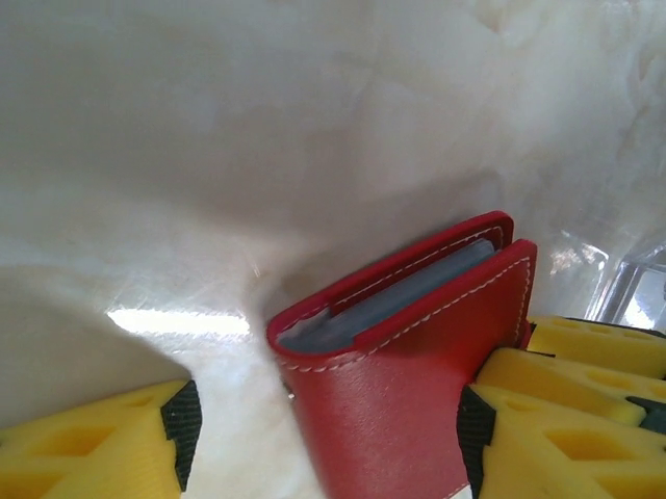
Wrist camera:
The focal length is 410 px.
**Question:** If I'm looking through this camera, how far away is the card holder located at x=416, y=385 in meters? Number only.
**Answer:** 0.105

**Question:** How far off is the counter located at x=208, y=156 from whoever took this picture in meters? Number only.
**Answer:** 0.072

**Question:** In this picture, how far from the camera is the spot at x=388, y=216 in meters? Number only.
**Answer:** 0.103

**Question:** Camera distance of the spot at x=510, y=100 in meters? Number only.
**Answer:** 0.110

